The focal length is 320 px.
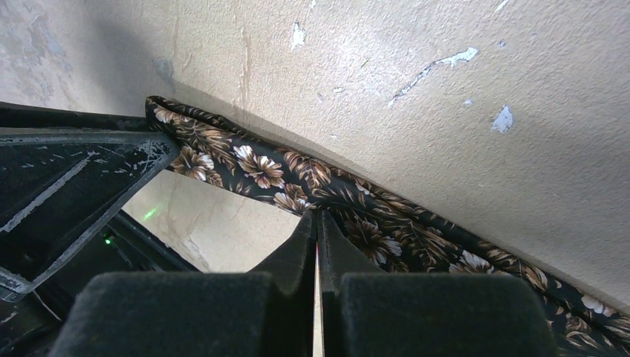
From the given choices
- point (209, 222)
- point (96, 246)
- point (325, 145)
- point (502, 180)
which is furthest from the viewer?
point (96, 246)

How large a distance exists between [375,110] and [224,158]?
7.5 cm

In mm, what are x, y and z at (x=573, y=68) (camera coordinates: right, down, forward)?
(61, -28, 77)

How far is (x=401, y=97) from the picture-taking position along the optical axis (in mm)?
103

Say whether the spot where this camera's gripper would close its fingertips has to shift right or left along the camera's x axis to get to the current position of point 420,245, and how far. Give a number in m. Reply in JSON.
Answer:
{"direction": "right", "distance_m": 0.038}

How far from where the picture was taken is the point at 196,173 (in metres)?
0.165

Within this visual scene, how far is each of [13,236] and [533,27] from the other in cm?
18.7

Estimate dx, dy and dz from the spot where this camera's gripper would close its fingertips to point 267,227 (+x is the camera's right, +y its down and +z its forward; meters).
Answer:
(-0.029, 0.010, 0.037)

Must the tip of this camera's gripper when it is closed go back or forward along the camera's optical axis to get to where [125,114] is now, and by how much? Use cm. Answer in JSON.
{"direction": "forward", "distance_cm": 5.2}

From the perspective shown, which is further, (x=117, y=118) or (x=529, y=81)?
(x=117, y=118)

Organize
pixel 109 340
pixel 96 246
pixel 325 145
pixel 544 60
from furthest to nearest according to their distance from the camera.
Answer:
pixel 96 246
pixel 325 145
pixel 544 60
pixel 109 340

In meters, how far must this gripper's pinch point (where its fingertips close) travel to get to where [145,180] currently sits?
0.083

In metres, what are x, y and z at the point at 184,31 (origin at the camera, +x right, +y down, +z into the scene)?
(-0.059, -0.065, 0.138)

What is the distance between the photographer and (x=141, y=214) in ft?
0.923

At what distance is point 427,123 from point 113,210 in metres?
0.141

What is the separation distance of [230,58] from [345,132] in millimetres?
57

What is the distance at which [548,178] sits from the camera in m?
0.093

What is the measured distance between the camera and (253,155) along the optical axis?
14.0 centimetres

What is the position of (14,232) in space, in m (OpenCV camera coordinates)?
(-0.120, 0.019, 0.125)

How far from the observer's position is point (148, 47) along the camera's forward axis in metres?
0.156

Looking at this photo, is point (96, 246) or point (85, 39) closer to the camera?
point (85, 39)

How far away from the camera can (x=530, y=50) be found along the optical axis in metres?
0.080

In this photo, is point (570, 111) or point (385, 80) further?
point (385, 80)

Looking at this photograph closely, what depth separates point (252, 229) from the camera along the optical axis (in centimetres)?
19.7

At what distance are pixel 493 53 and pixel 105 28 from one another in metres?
0.184

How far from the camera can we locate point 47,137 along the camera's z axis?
0.121m

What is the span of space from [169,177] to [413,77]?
7.05 inches
